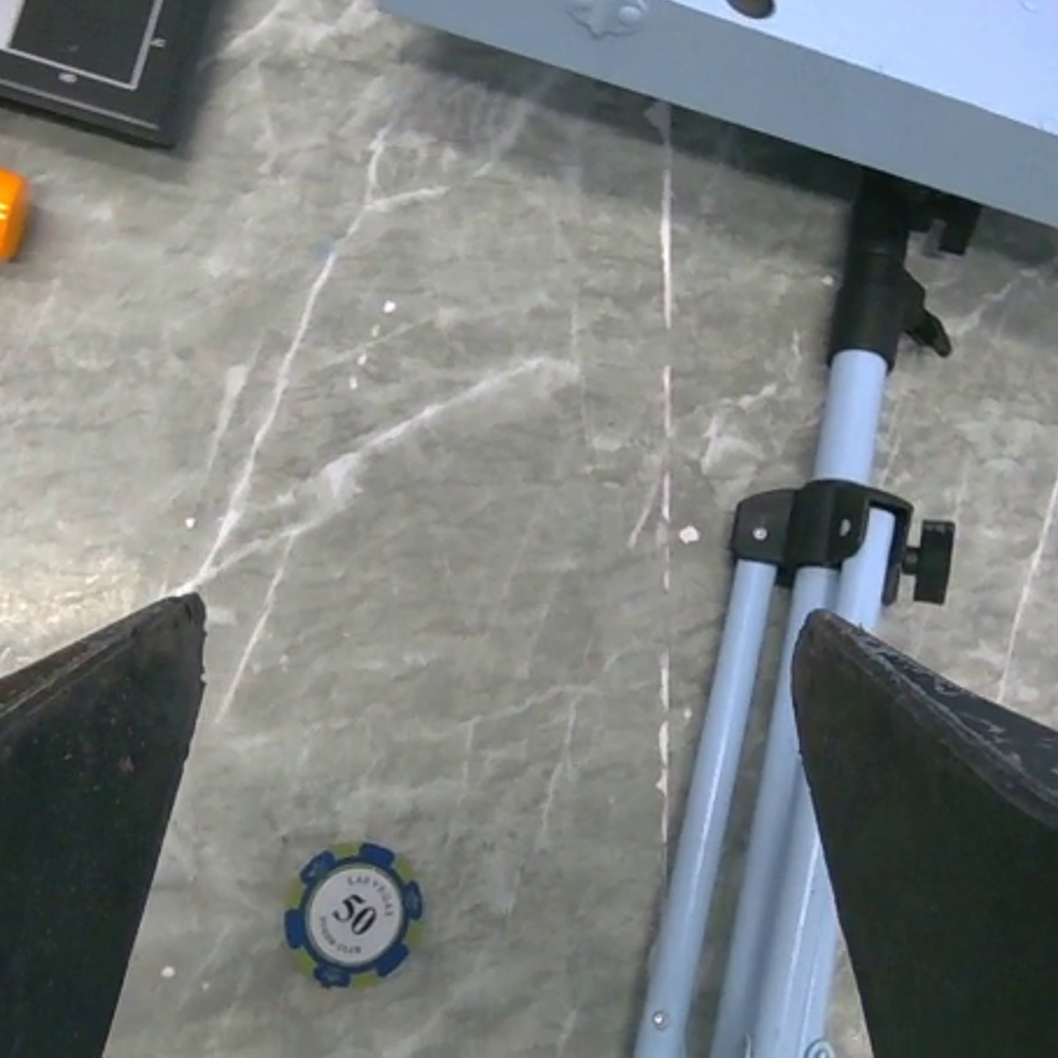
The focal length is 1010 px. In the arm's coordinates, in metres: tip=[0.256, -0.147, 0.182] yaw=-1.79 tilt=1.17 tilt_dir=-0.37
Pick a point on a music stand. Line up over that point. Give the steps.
Music stand: pixel (840, 439)
Where the gripper would land: (324, 691)
Gap right in the picture ~ 0.163 m
Gap up in the picture ~ 0.088 m
Picture right, in the arm's axes = (cos(yaw), sin(yaw)) = (cos(-1.79), sin(-1.79)) = (-0.217, -0.976)
Picture up, in the arm's axes = (-sin(yaw), cos(yaw)) = (0.976, -0.217)
Move = gap right * picture right + gap up * picture up = 0.163 * (-0.217, -0.976) + 0.088 * (0.976, -0.217) = (0.051, -0.178) m
Target = tip + move = (0.256, -0.147) + (0.051, -0.178) = (0.307, -0.325) m
Distance to move = sqrt(0.051**2 + (-0.178)**2) = 0.185 m
Lined up before moving (within 0.02 m)? 0.185 >= 0.02, so no
